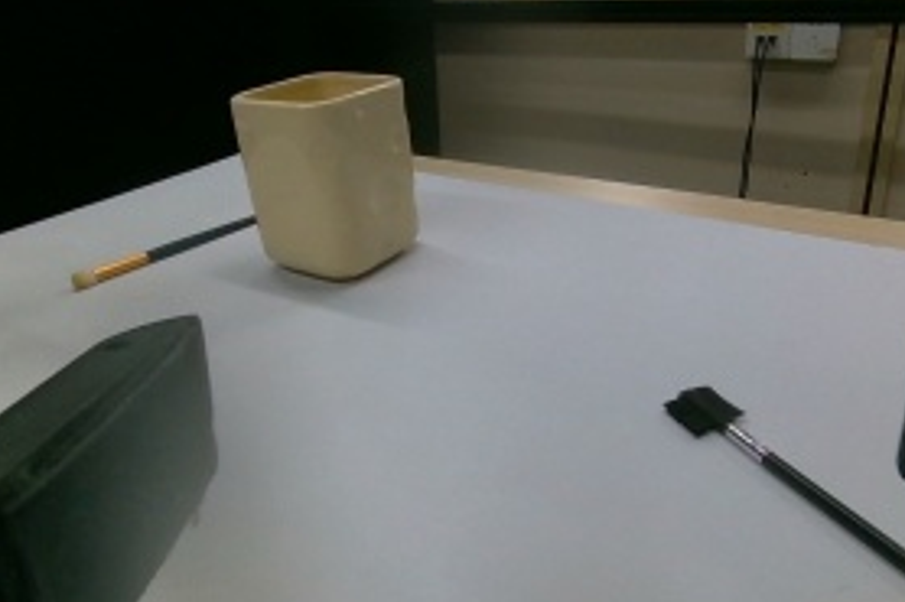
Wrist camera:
how wide would u say the cup at (x=320, y=125) is
Use millimetres. Tell me briefly.
The cup at (x=320, y=125): about 98 mm.

